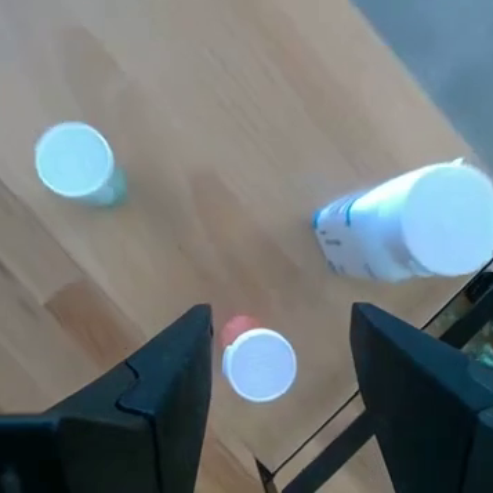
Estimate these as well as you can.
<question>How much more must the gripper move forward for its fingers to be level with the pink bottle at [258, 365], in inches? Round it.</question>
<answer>2 in.</answer>
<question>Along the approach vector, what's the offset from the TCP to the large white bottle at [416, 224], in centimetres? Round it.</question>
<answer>5 cm.</answer>
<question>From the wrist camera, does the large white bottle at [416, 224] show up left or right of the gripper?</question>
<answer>Right.</answer>
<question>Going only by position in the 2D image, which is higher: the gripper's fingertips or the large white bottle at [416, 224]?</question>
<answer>The large white bottle at [416, 224].</answer>
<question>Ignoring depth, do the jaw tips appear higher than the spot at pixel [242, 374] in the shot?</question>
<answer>Yes.</answer>
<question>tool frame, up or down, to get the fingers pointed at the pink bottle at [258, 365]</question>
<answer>Down.</answer>
